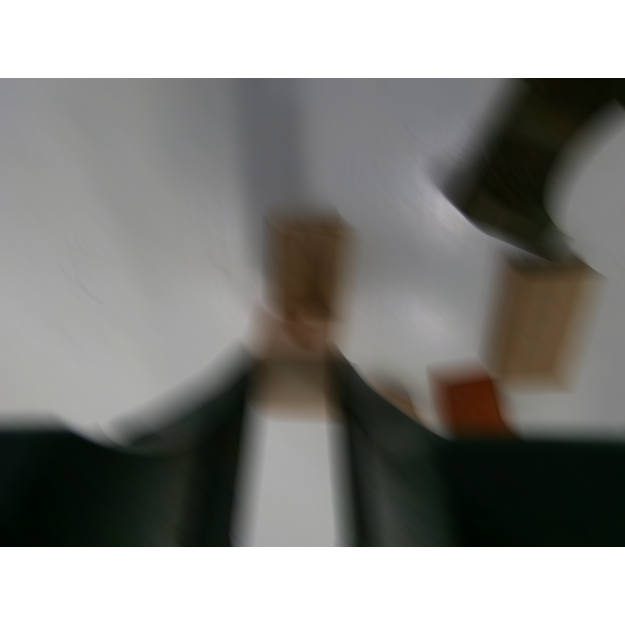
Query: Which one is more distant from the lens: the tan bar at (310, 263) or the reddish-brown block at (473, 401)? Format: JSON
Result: {"answer": "reddish-brown block"}
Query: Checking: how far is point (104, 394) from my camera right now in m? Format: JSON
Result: {"answer_m": 0.217}
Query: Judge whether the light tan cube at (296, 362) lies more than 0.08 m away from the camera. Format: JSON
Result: {"answer": true}
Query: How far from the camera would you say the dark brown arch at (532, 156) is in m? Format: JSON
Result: {"answer_m": 0.127}
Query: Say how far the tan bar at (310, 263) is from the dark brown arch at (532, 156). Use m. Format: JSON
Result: {"answer_m": 0.086}
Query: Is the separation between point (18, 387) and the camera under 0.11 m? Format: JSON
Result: {"answer": false}
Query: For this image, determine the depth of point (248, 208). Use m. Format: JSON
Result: {"answer_m": 0.157}
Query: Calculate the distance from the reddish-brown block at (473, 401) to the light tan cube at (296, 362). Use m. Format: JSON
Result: {"answer_m": 0.109}
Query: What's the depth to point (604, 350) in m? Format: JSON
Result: {"answer_m": 0.183}
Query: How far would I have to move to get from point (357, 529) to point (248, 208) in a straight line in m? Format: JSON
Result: {"answer_m": 0.124}
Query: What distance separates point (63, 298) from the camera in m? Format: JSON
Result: {"answer_m": 0.185}
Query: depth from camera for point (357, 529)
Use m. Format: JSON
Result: {"answer_m": 0.075}
